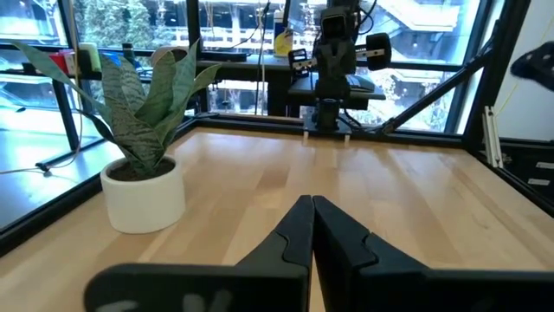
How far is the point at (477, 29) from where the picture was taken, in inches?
113.8 in

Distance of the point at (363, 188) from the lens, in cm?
49.4 cm

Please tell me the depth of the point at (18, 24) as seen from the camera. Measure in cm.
351.6 cm

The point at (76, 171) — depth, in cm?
240.5 cm

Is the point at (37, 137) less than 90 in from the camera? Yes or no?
No

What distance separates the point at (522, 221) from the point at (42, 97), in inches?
187.3 in

